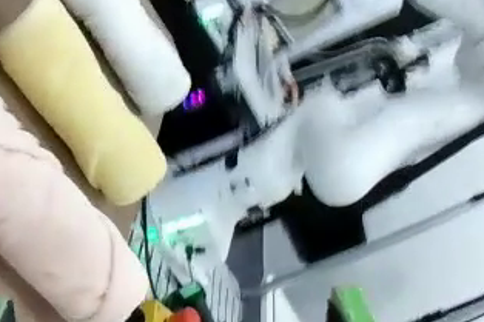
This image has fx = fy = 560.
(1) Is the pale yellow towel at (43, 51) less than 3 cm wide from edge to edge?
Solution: nope
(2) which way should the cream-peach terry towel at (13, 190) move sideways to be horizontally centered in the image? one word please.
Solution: right
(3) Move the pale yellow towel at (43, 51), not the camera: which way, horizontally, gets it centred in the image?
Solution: right
